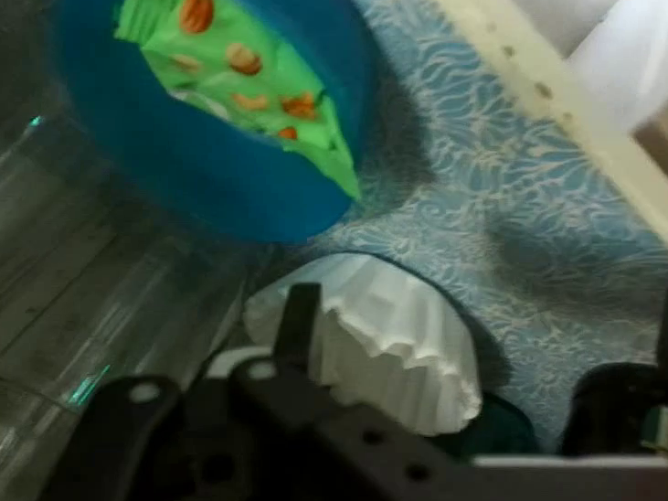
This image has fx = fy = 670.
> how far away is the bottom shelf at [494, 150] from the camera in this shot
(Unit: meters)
0.248
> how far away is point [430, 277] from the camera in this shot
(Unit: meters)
0.331
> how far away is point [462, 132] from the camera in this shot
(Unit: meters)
0.249
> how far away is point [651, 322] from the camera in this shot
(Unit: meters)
0.289
